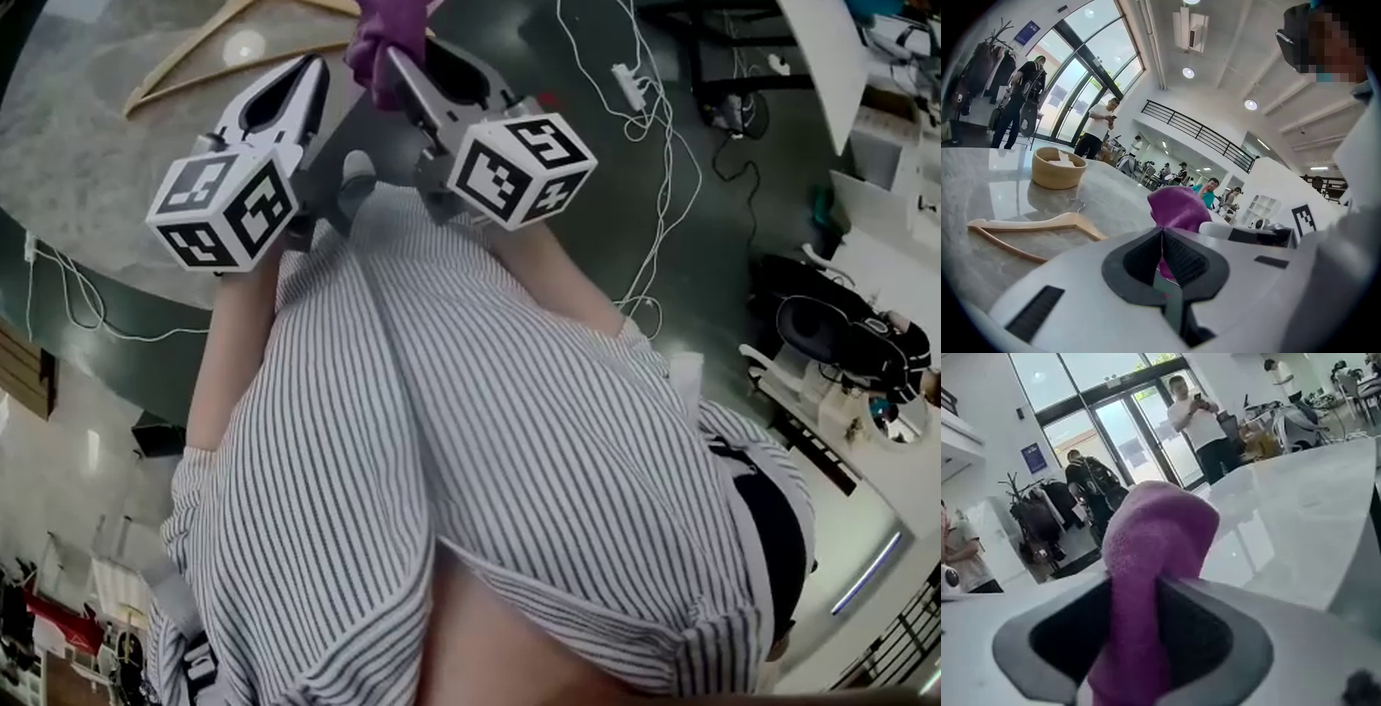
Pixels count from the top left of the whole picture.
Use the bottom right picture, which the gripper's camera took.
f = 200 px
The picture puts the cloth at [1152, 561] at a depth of 0.11 m.
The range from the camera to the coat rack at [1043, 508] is 2.32 m.
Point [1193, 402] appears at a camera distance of 1.74 m.
